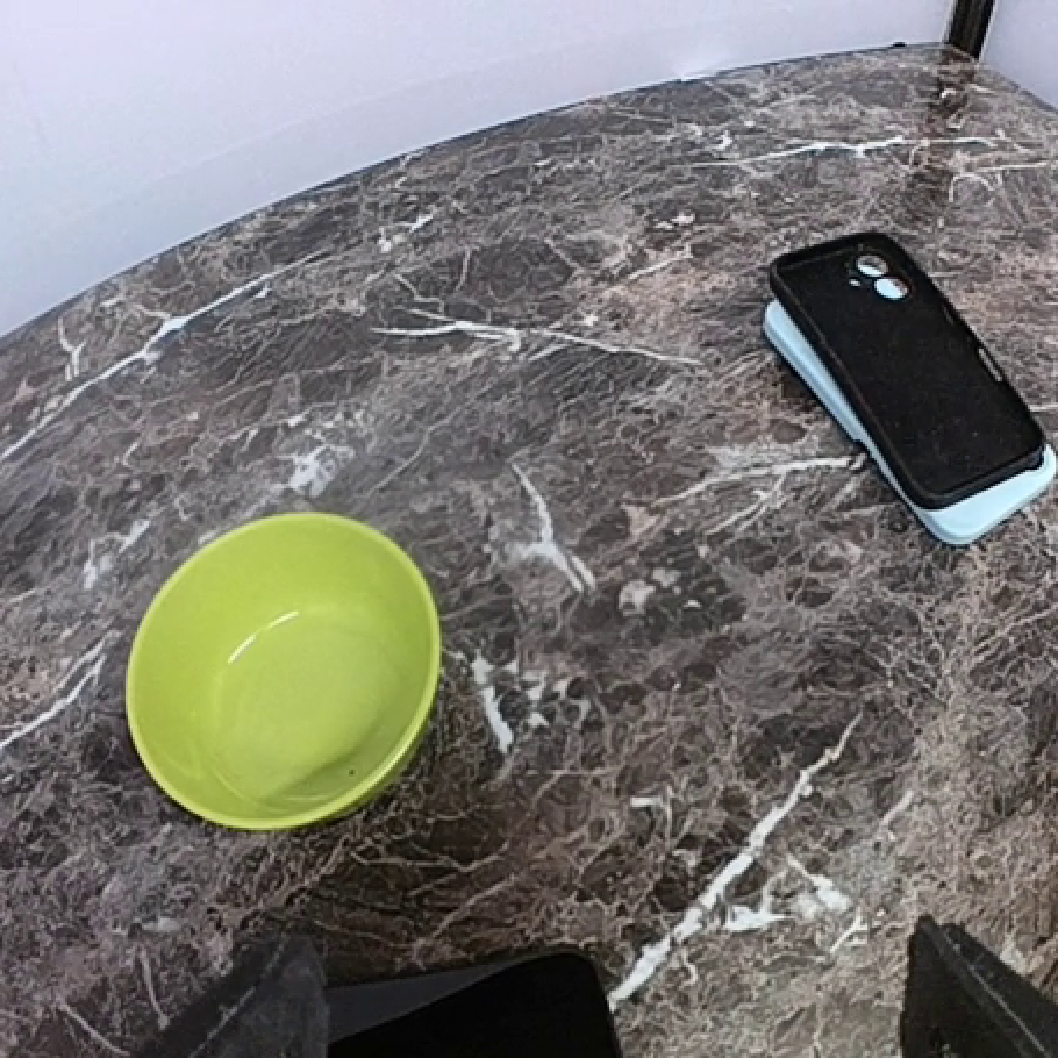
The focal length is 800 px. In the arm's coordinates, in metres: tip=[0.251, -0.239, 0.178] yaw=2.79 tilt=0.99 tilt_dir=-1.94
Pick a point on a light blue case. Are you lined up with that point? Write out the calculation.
Light blue case: at (966, 522)
Going straight down, the gripper lands at: (601, 1005)
Offset right in the image ≈ 0.156 m
Offset up in the image ≈ 0.179 m
Image right, in the arm's axes = (cos(yaw), sin(yaw)) = (cos(2.79), sin(2.79)) = (-0.939, 0.344)
Image up, in the arm's axes = (-sin(yaw), cos(yaw)) = (-0.344, -0.939)
Move = offset right × image right + offset up × image up = 0.156 × (-0.939, 0.344) + 0.179 × (-0.344, -0.939) = (-0.208, -0.114) m
Goal = tip + move = (0.251, -0.239) + (-0.208, -0.114) = (0.043, -0.353) m
Distance to move = √((-0.208)² + (-0.114)²) = 0.237 m
Lined up (within 0.02 m)? 0.237 ≥ 0.02, so no
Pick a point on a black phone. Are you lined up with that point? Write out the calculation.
Black phone: at (954, 431)
Going straight down, the gripper lands at: (601, 1005)
Offset right in the image ≈ 0.157 m
Offset up in the image ≈ 0.219 m
Image right, in the arm's axes = (cos(yaw), sin(yaw)) = (cos(2.79), sin(2.79)) = (-0.939, 0.344)
Image up, in the arm's axes = (-sin(yaw), cos(yaw)) = (-0.344, -0.939)
Move = offset right × image right + offset up × image up = 0.157 × (-0.939, 0.344) + 0.219 × (-0.344, -0.939) = (-0.223, -0.152) m
Goal = tip + move = (0.251, -0.239) + (-0.223, -0.152) = (0.028, -0.391) m
Distance to move = √((-0.223)² + (-0.152)²) = 0.270 m
Lined up (within 0.02 m)? 0.270 ≥ 0.02, so no
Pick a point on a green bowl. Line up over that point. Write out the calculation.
Green bowl: at (282, 675)
Going straight down, the gripper lands at: (601, 1005)
Offset right in the image ≈ -0.118 m
Offset up in the image ≈ 0.112 m
Image right, in the arm's axes = (cos(yaw), sin(yaw)) = (cos(2.79), sin(2.79)) = (-0.939, 0.344)
Image up, in the arm's axes = (-sin(yaw), cos(yaw)) = (-0.344, -0.939)
Move = offset right × image right + offset up × image up = -0.118 × (-0.939, 0.344) + 0.112 × (-0.344, -0.939) = (0.072, -0.146) m
Goal = tip + move = (0.251, -0.239) + (0.072, -0.146) = (0.323, -0.385) m
Distance to move = √(0.072² + (-0.146)²) = 0.163 m
Lined up already (within 0.02 m)? 0.163 ≥ 0.02, so no
